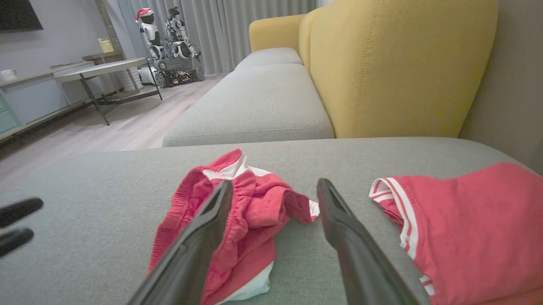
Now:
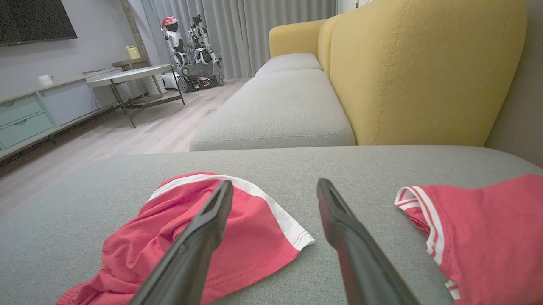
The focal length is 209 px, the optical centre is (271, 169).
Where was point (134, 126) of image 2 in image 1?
[107, 123]
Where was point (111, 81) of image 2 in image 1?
[81, 75]
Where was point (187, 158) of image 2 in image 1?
[156, 154]
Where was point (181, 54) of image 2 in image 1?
[158, 47]
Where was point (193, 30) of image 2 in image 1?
[170, 23]
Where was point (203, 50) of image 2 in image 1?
[181, 43]
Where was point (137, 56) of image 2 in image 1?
[110, 49]
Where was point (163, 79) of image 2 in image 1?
[140, 74]
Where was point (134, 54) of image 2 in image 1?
[107, 47]
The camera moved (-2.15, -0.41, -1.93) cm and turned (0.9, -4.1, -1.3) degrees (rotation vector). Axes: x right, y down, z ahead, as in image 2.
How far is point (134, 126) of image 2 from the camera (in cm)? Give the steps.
In image 1: (107, 123)
Lens distortion: small
Without the rotation = (107, 123) rotated by (-0.9, 4.1, 1.3) degrees = (131, 125)
Disparity in x = 131 − 134 = -3 px, too small to triangulate
Estimated depth ≈ 201.8 cm
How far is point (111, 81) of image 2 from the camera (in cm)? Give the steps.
In image 1: (81, 75)
Lens distortion: too large to triangulate
Estimated depth ≈ 182.0 cm
